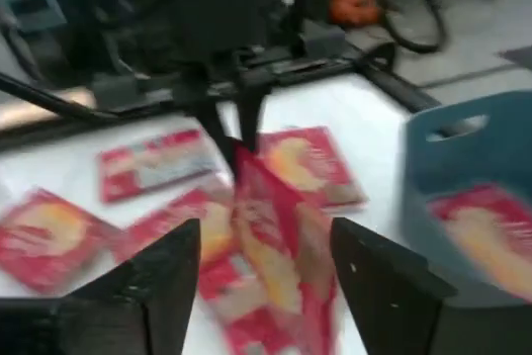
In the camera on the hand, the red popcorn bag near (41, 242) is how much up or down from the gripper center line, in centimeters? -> down: 14.8
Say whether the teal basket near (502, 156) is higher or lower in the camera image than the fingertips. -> higher
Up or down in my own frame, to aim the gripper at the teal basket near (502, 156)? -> down
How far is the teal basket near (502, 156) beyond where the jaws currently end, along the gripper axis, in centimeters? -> 24.5
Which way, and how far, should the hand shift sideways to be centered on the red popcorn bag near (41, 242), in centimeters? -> left: 22.9
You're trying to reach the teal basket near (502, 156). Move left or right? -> right
